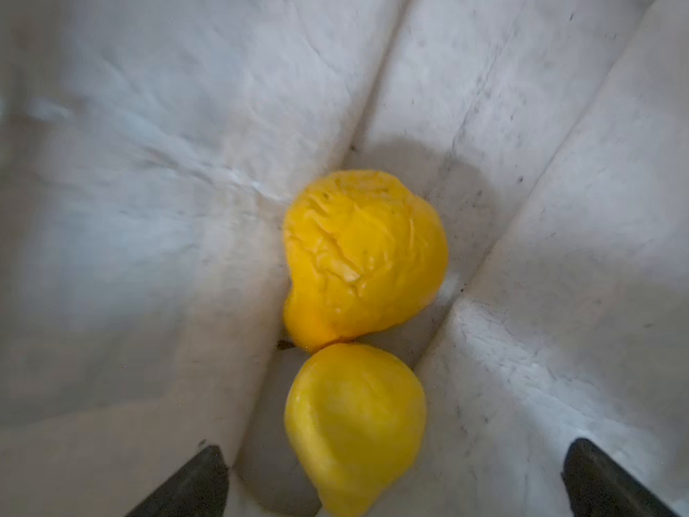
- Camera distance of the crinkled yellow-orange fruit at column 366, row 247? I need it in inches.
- 4.9 inches
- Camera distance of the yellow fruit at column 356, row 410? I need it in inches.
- 5.0 inches
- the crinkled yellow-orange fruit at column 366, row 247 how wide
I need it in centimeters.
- 6.2 centimeters
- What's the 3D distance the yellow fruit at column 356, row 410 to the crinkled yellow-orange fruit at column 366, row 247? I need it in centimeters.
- 5.6 centimeters
